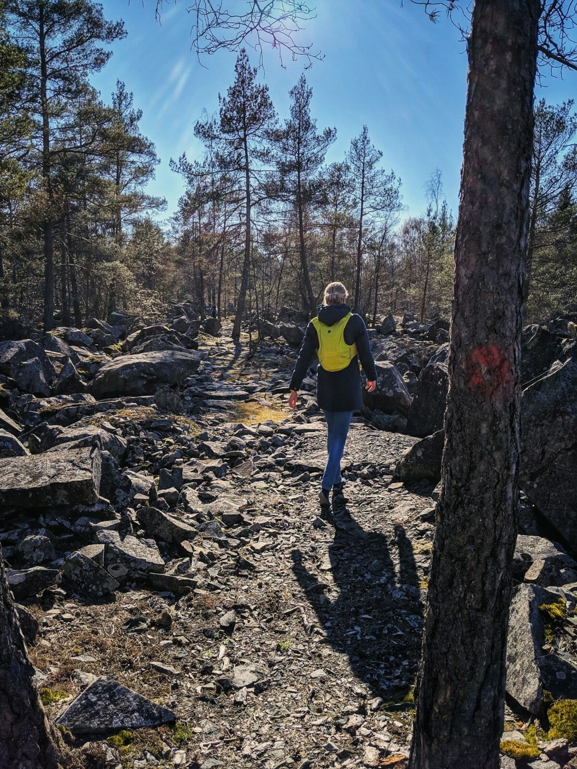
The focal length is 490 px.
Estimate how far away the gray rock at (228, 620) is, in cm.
372.7
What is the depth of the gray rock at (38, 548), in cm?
415.2
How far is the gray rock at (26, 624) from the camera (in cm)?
317.4
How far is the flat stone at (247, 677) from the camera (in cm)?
316.6
